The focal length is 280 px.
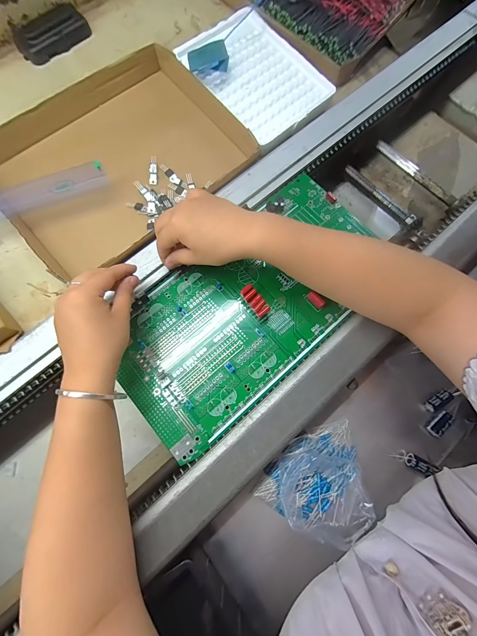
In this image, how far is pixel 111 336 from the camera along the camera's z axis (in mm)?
253

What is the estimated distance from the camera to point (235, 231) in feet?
0.869

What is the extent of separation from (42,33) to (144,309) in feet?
1.442

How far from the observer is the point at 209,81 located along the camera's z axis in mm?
403

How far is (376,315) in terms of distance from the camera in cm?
28.8

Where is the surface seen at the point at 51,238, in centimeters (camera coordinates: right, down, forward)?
(-24.0, -10.2, 35.5)

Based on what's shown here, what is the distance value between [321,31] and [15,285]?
0.567 metres

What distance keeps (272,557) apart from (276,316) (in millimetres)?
331

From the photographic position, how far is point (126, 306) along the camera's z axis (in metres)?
0.274

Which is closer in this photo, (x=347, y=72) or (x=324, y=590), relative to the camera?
(x=324, y=590)

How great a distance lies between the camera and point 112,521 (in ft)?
0.790

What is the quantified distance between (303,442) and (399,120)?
23.56 inches

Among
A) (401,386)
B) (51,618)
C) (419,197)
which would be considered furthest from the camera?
(419,197)

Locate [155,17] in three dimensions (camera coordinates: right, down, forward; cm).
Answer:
(-13.3, -48.1, 44.1)

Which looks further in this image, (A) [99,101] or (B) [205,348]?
(A) [99,101]

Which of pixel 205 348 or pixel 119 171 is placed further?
pixel 119 171

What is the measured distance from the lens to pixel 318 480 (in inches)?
12.69

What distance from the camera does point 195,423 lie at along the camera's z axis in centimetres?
30.3

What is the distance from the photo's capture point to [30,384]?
0.319 metres

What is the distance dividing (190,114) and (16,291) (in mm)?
346

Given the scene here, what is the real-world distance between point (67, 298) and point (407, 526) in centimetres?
34.4

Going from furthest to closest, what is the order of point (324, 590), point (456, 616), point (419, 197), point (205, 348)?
point (419, 197) → point (205, 348) → point (324, 590) → point (456, 616)

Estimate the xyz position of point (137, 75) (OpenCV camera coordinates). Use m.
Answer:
(-0.145, -0.348, 0.395)
